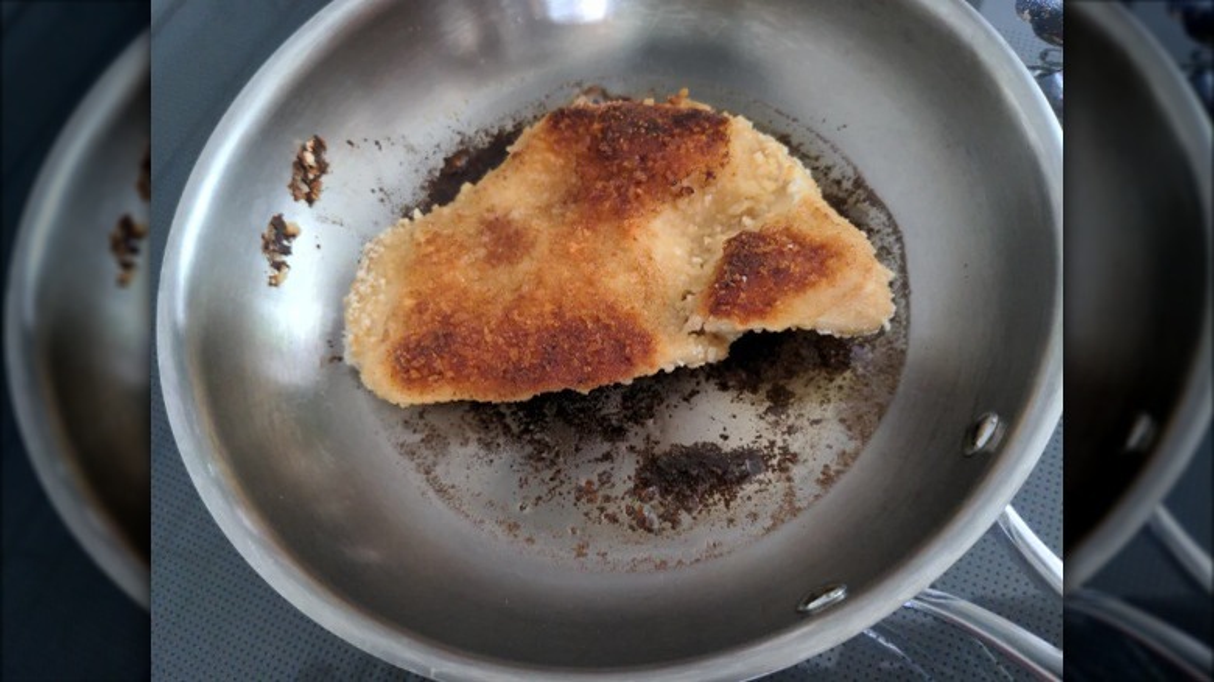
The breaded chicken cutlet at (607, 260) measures 10 cm across.
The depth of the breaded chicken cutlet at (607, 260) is 40 cm.
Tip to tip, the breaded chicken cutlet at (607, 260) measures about 18 cm.
